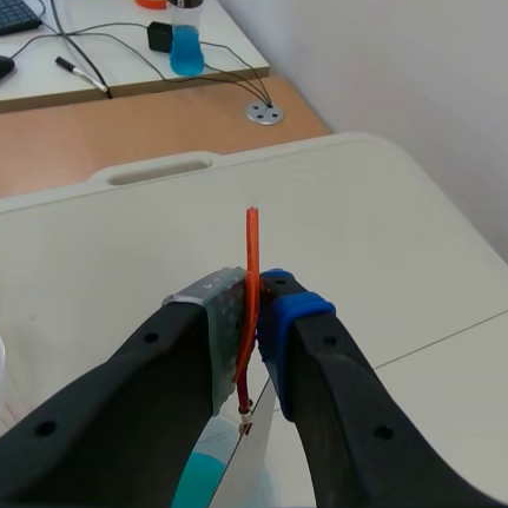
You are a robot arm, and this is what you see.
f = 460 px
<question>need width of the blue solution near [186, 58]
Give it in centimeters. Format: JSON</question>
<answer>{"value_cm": 5.7}</answer>
